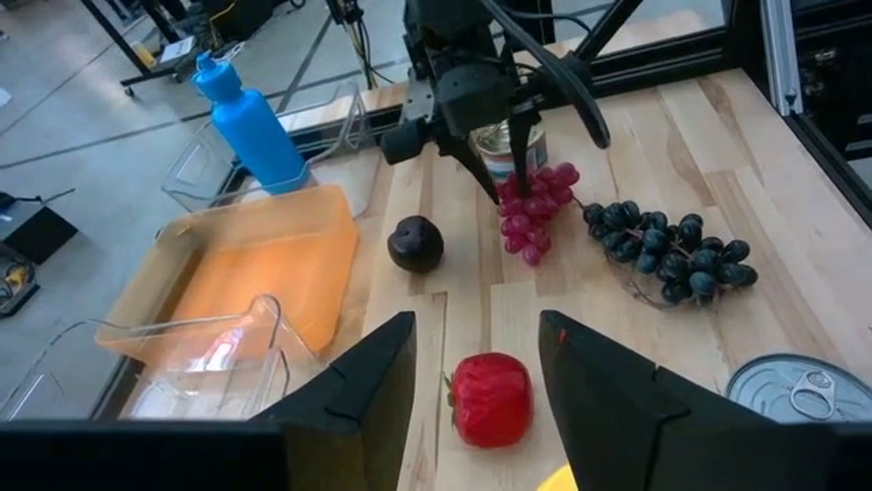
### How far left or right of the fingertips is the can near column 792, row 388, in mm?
214 mm right, approximately.

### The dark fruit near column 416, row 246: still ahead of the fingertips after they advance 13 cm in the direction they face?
yep

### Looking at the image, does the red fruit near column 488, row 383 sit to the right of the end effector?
yep

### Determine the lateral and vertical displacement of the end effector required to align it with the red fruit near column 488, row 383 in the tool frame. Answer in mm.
Shift 23 mm right and 138 mm down.

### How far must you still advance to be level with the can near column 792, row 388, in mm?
136 mm in the pointing direction.

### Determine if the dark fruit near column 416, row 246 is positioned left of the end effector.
yep

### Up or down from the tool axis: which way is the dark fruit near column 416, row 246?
Go down.

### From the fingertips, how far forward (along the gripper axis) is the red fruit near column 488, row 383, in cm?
Around 16.1 cm forward.

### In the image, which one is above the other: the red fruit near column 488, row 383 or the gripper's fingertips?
In the image, the gripper's fingertips are above the red fruit near column 488, row 383.

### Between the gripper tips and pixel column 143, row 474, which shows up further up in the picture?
In the picture, the gripper tips appear further up.

